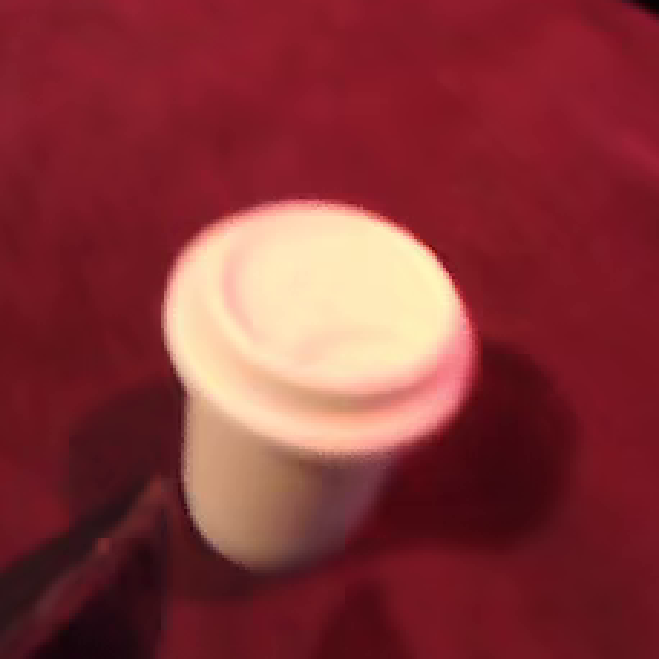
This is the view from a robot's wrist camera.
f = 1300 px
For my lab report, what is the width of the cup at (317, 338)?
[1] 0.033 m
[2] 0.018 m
[1]
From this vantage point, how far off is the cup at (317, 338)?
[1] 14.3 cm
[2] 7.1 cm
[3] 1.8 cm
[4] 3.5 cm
[1]
